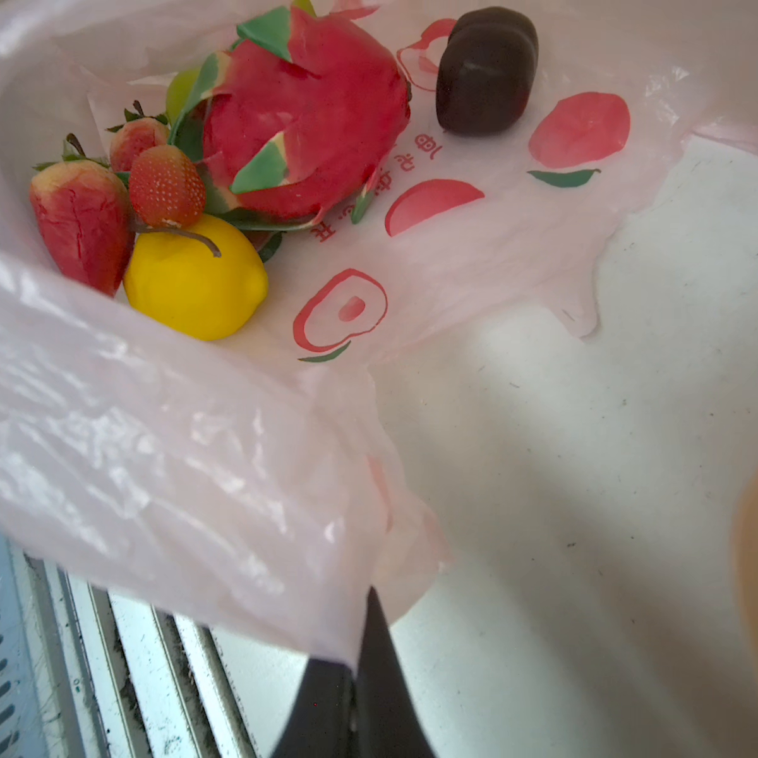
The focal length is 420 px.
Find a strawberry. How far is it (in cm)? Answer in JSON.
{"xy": [163, 180], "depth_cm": 20.3}
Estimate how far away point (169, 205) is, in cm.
20.7
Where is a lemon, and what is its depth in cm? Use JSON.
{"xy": [192, 290], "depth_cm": 22.3}
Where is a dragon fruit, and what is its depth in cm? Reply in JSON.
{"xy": [306, 90], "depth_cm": 20.8}
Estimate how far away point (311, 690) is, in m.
0.067
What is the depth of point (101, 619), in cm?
23.2
